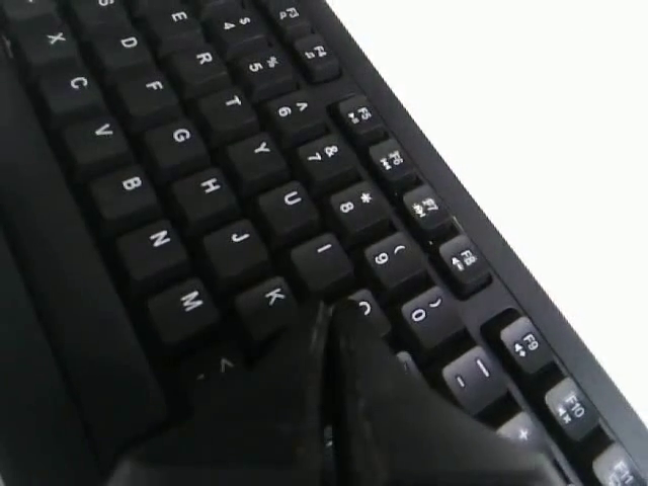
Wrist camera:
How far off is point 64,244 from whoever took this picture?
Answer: Estimated at 12.8 centimetres.
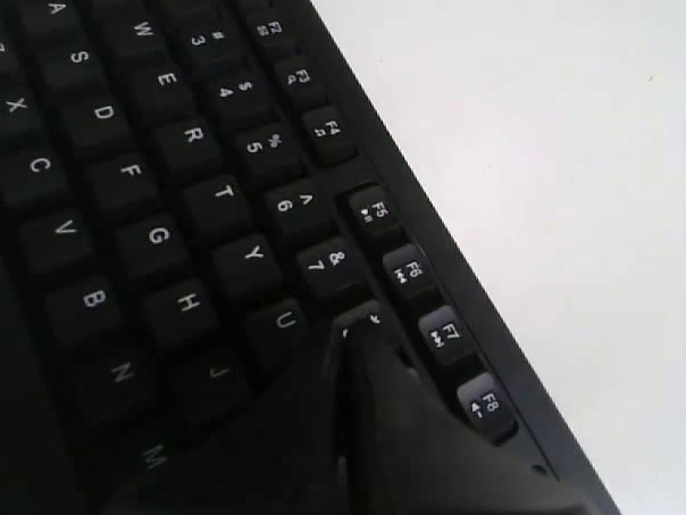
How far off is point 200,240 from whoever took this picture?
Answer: Estimated at 14.0 centimetres.
